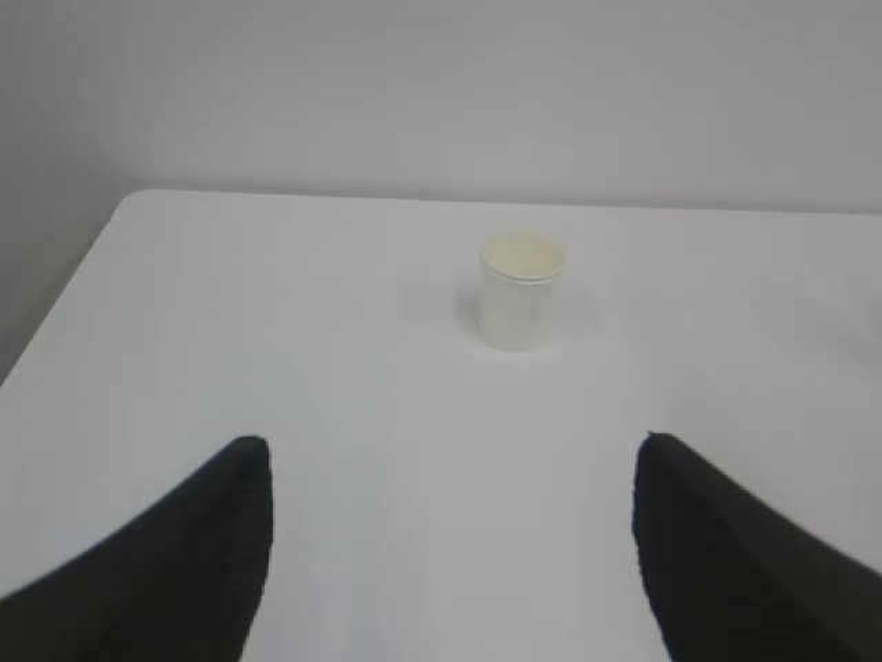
Determine whether the paper cup is wider than 0.03 m.
=> yes
Can you tell how far the paper cup is from the camera, in metres? Just the number.
=> 0.571
What's the real length of the paper cup, longest dimension, in metres? Just the number.
=> 0.103
